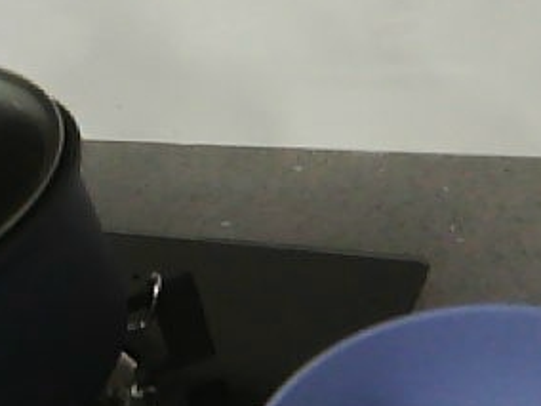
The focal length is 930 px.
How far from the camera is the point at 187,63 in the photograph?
1.861 ft

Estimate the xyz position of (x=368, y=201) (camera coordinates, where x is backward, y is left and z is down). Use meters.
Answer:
(-0.521, -0.055, -0.001)

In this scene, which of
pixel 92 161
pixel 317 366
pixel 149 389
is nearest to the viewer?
pixel 317 366

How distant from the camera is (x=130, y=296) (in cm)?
38.3

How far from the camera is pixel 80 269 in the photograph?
1.026 ft

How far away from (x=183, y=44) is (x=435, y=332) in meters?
0.296

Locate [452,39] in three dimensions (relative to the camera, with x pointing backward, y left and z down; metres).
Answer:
(-0.508, -0.098, -0.088)

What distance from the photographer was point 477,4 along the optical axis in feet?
1.617

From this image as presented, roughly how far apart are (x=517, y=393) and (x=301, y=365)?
0.388 feet

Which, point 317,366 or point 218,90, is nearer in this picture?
point 317,366

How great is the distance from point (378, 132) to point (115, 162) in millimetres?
176

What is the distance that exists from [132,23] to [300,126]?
118 millimetres

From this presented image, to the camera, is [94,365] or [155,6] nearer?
[94,365]

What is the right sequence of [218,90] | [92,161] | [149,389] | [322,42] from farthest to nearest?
1. [92,161]
2. [218,90]
3. [322,42]
4. [149,389]

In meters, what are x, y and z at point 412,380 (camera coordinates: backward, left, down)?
(-0.327, -0.050, 0.063)

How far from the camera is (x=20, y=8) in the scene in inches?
22.76

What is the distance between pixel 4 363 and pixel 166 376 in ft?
0.416

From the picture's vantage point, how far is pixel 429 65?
52.1 centimetres

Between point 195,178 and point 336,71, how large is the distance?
0.110m

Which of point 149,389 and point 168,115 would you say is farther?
point 168,115

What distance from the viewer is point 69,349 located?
0.308 m

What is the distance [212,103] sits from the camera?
0.581m

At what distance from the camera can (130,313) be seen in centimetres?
38.4
